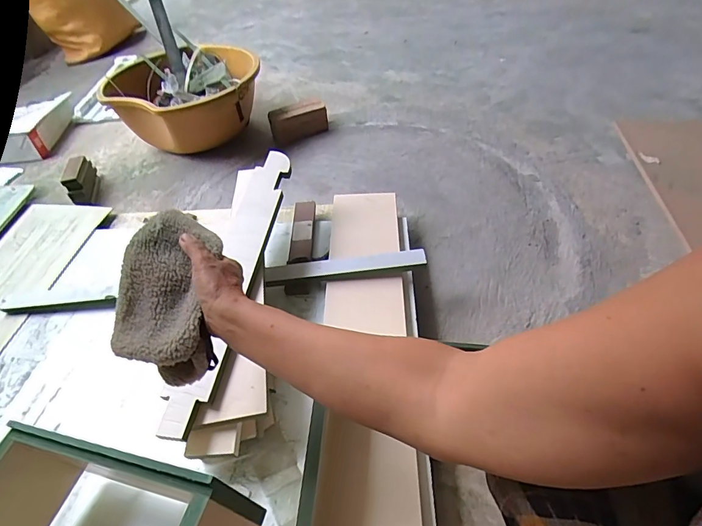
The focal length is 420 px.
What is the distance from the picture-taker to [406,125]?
1.212 m

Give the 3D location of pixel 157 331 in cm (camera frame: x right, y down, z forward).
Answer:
(-19.1, 6.8, 41.9)

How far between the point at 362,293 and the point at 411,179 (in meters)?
0.432

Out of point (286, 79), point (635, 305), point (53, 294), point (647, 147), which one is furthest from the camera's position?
point (286, 79)

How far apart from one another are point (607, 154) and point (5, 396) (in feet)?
4.360

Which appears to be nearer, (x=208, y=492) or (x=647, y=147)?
(x=208, y=492)

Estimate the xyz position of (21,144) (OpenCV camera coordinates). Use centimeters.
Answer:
(-87.5, -31.4, 112.7)

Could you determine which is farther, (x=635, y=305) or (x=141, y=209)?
(x=141, y=209)

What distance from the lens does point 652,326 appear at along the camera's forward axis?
206mm

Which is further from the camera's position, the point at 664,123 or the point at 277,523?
the point at 664,123

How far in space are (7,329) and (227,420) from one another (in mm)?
482

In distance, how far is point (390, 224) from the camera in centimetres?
91.9

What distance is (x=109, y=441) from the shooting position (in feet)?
2.087

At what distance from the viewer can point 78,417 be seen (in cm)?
64.8

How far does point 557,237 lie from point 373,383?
28.31 inches

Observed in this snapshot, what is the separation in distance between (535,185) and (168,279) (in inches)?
34.40

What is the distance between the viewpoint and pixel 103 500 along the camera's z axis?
21.53 inches

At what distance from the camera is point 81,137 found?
1244 mm

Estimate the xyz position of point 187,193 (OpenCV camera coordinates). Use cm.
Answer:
(-40.5, -17.1, 105.2)

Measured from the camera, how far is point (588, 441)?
230 mm

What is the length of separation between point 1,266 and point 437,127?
106.7 centimetres

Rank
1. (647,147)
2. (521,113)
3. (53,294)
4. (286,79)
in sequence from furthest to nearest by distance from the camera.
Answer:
(286,79) → (521,113) → (647,147) → (53,294)

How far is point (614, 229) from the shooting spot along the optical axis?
0.891m
